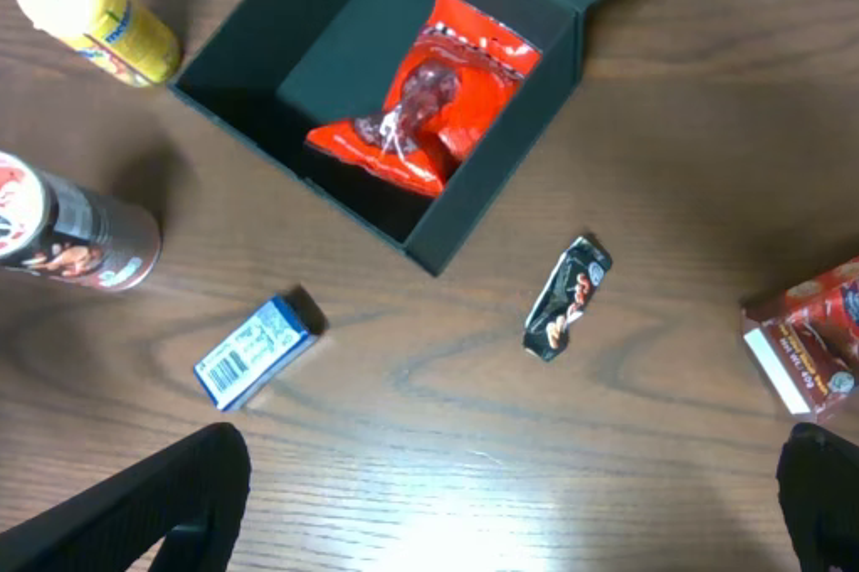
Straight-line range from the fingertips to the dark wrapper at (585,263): 27 cm.
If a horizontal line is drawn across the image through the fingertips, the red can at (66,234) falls above it.
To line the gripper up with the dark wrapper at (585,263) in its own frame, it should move 5 cm right and 7 cm down.
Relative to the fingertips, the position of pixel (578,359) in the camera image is higher.
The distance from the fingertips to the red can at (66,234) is 36 cm.
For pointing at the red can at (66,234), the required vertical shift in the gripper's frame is down.
